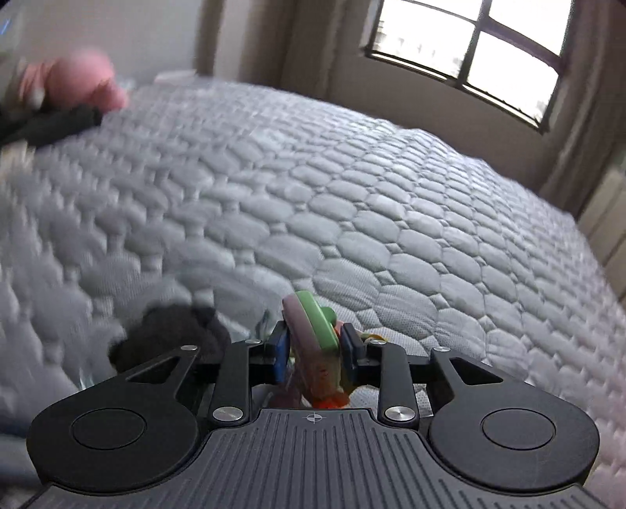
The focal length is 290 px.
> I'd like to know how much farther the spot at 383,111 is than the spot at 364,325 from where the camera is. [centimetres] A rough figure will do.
145
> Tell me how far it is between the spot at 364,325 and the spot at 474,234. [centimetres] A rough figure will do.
34
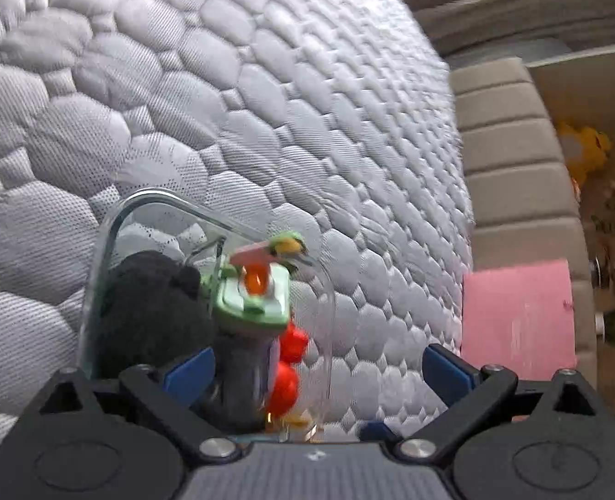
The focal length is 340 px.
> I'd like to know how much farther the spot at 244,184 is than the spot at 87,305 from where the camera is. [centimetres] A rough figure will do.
16
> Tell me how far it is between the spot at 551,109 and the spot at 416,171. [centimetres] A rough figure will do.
113
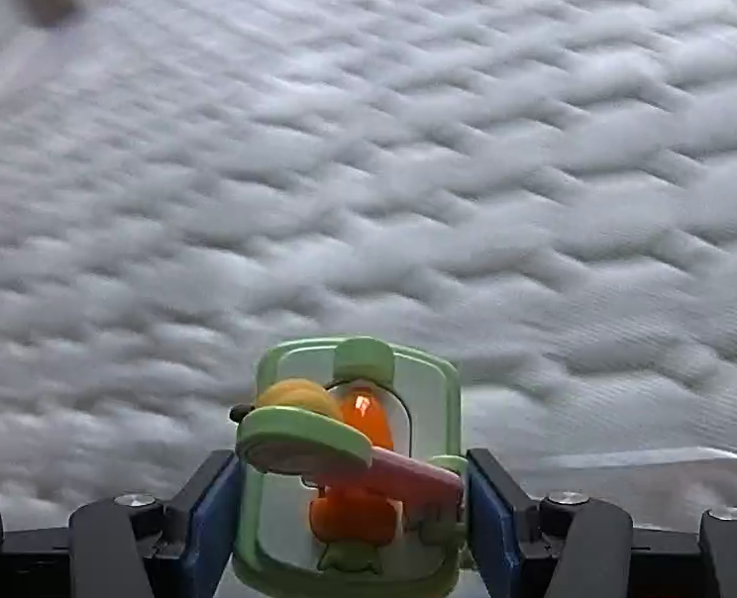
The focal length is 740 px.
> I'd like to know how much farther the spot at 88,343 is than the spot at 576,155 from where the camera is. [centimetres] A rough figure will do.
10
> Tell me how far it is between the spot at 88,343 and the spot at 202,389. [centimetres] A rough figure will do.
15
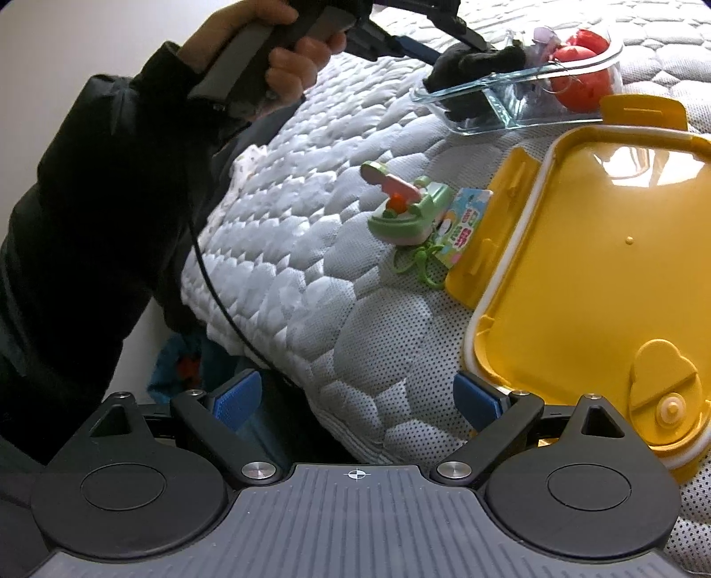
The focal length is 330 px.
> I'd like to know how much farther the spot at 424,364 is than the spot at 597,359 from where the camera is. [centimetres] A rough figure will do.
7
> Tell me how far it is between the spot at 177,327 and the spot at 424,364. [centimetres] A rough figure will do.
106
